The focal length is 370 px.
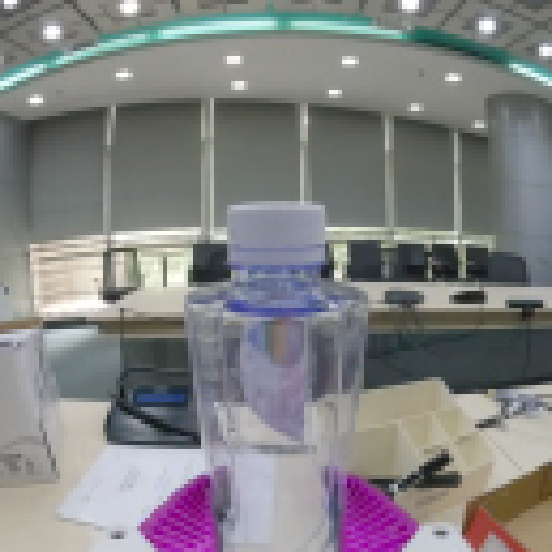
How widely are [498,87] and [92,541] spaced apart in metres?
5.081

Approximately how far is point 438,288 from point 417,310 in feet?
2.411

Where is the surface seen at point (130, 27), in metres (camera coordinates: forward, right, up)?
(2.851, -1.416, 2.529)

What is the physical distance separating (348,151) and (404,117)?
122.5 cm

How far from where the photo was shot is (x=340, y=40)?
10.235 ft

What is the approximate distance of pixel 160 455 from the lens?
528 millimetres

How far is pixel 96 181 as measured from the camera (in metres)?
4.698

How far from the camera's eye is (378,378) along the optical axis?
7.150 ft

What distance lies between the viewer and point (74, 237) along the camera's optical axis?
472.9 cm

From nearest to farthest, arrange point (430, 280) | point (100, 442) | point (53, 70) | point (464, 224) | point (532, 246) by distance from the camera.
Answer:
point (100, 442), point (53, 70), point (532, 246), point (430, 280), point (464, 224)

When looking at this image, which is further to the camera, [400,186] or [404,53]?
[400,186]

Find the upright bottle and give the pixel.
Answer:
[276, 430]

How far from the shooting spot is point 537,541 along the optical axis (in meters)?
0.274

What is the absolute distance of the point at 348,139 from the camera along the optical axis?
5.343 meters

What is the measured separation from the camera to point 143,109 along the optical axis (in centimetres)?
472.0

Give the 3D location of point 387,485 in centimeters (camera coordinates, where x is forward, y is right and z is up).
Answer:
(38.2, 13.4, -24.7)

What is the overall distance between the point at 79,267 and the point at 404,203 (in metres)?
4.965

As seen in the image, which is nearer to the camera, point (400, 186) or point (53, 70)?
point (53, 70)
